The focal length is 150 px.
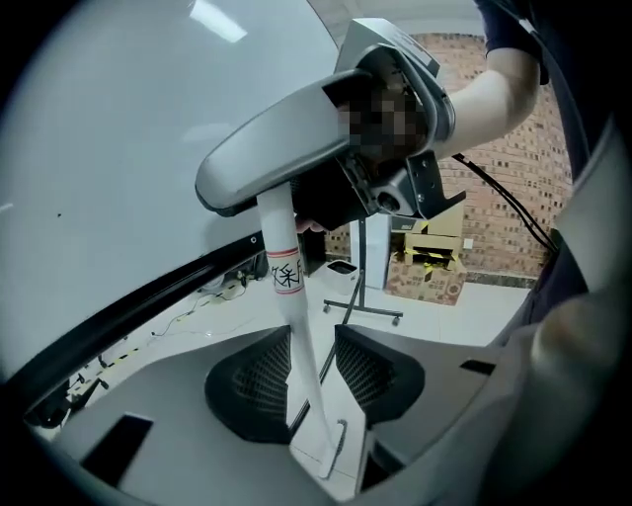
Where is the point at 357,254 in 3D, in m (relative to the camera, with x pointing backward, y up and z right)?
(-1.241, -0.066, 0.408)

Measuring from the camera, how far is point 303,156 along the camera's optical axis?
7.0 centimetres

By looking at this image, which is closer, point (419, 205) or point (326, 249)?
point (419, 205)

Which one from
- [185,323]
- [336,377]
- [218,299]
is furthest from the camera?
[218,299]

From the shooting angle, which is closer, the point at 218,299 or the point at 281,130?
the point at 281,130

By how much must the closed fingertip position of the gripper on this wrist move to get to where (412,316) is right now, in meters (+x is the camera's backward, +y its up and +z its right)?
(-0.791, -0.457, 0.733)

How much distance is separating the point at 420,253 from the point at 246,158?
1.182 metres

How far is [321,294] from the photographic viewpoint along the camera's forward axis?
131.5cm

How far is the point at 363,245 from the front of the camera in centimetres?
82.3

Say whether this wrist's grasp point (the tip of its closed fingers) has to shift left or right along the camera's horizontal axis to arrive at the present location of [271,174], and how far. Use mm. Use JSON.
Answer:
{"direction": "left", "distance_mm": 29}

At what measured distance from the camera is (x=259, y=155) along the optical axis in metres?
0.069

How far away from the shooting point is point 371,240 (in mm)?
1133

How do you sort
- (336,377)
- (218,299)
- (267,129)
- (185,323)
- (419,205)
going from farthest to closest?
(218,299) → (185,323) → (336,377) → (419,205) → (267,129)

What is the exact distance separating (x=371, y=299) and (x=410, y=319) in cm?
34.4

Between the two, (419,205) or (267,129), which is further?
(419,205)

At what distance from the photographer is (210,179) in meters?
0.073

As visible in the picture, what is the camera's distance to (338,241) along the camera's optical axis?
173.7cm

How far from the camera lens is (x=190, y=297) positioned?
1372 mm

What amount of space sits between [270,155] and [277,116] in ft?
0.073

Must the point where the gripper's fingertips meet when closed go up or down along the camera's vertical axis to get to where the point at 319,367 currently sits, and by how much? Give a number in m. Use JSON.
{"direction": "down", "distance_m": 0.617}

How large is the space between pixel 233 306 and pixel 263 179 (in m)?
1.495

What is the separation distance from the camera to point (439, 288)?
90.7 cm

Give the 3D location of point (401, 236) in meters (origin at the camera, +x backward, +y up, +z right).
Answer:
(-1.194, 0.090, 0.804)

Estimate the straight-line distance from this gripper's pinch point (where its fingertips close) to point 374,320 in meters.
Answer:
1.068

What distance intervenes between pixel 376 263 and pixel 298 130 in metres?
1.251

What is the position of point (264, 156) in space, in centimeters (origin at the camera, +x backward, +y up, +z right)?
(-6.9, 4.7, -2.4)

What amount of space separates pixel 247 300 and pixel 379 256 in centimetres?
127.0
